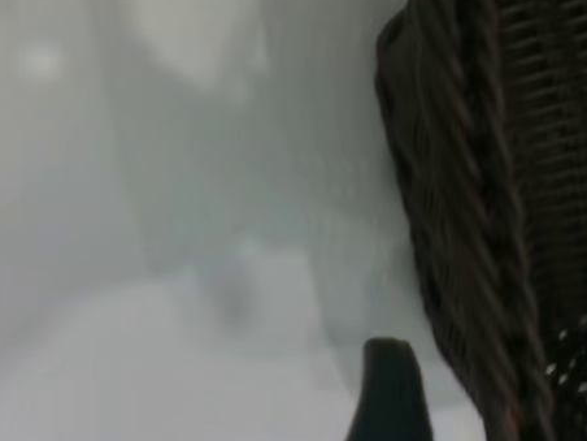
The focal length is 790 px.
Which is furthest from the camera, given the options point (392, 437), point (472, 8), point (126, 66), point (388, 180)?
point (388, 180)

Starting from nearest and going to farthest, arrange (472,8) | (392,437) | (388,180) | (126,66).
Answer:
(392,437) → (472,8) → (126,66) → (388,180)

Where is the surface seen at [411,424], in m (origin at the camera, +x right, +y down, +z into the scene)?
(0.014, 0.025, 0.099)

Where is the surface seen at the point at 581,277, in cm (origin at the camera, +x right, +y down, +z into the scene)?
(10.6, 2.1, 29.6)

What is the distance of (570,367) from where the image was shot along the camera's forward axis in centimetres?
30.0

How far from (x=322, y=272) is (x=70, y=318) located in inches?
3.38

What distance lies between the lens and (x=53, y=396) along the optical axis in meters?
0.261

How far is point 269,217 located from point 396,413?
17.2 cm

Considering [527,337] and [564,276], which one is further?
[564,276]

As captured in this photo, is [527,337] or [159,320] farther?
[159,320]

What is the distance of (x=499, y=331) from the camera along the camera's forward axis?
182 millimetres

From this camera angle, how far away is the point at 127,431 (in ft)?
0.889

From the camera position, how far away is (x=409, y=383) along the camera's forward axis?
0.109 m

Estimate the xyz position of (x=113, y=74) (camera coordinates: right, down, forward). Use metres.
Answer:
(-0.055, -0.045, 0.244)

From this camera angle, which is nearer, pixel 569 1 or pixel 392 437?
pixel 392 437

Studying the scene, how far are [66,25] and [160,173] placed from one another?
5.3 cm

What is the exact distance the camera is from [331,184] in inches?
10.78

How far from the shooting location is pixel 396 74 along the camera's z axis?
0.242 metres

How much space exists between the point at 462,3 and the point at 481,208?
0.144 ft

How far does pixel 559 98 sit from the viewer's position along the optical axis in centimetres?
27.9

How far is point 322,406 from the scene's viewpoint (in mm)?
292

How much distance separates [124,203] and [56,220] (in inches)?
0.83

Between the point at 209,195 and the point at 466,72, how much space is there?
116 mm
